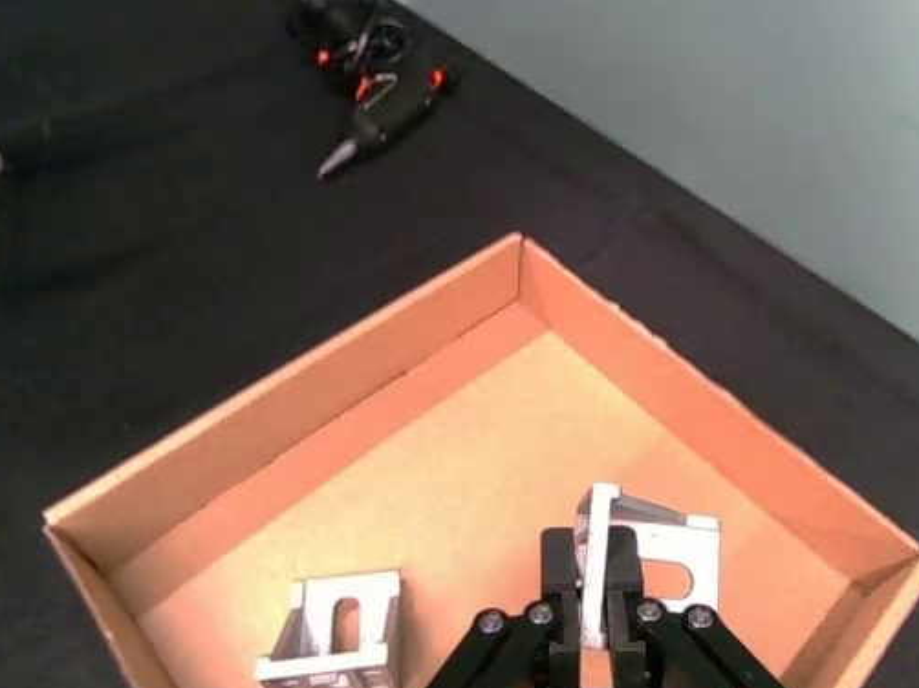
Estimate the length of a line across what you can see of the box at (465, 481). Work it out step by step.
Physical size ~ 24.5 cm
Edge pixels: (90, 484), (833, 479)
Apparent size = sqrt((833 - 90)**2 + (484 - 479)**2) = 743 px
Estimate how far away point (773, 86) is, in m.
0.64
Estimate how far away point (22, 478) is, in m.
0.27
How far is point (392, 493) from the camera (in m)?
0.27
